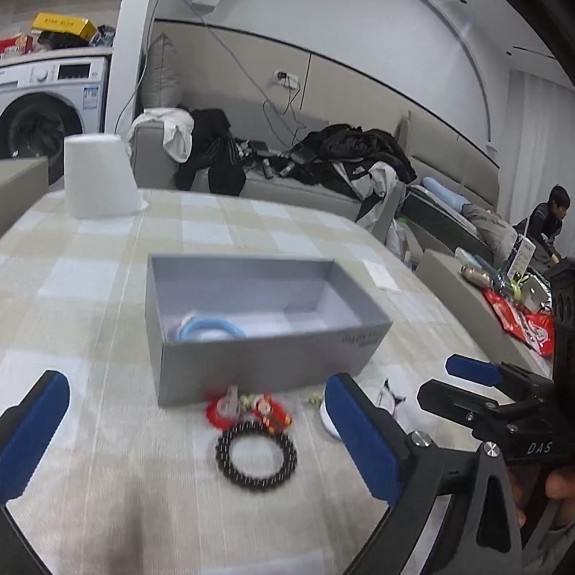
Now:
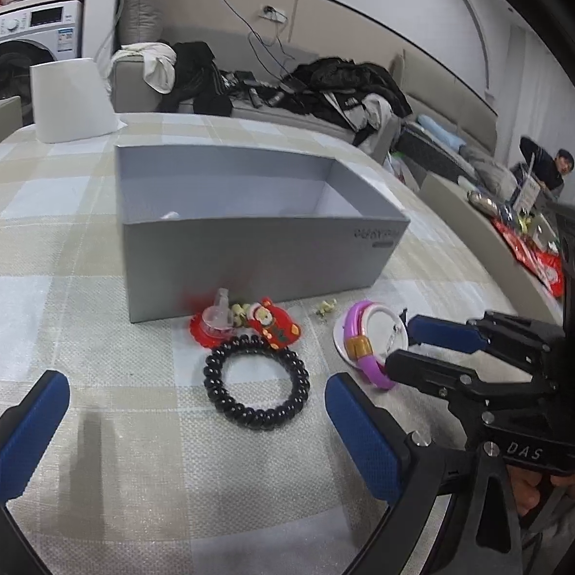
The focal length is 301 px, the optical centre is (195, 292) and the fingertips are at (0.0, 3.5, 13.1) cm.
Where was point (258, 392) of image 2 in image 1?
[257, 464]
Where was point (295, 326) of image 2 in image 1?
[288, 417]
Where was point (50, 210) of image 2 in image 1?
[84, 293]
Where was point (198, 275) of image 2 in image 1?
[214, 374]
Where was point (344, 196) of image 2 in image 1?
[340, 295]
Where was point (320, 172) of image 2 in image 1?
[320, 273]
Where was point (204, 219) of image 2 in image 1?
[224, 340]
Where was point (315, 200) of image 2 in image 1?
[315, 297]
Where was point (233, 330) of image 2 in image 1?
[239, 417]
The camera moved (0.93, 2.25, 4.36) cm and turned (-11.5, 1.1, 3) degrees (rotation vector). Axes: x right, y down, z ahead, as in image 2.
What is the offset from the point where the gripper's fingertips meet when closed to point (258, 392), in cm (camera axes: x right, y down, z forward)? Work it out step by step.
Same point in image 1: (257, 464)
Lens distortion: too large to triangulate
Depth ≈ 13.8 cm
Right of the camera ≈ 3.1 cm
Down from the camera ≈ 4.9 cm
From the fingertips = (right, down, depth) - fingertips = (3.1, 4.9, 13.8) - (0.0, 3.5, 13.1) = (3.1, 1.4, 0.7) cm
Would the fingertips close on that exact spot? maybe
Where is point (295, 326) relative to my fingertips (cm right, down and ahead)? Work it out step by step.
Same point in image 1: (288, 417)
Lens distortion: too large to triangulate
Depth ≈ 13.9 cm
Right of the camera ≈ 4.8 cm
Down from the camera ≈ 1.6 cm
From the fingertips = (right, down, depth) - fingertips = (4.8, 1.6, 13.9) - (0.0, 3.5, 13.1) = (4.8, -1.9, 0.8) cm
Would the fingertips close on that exact spot? maybe
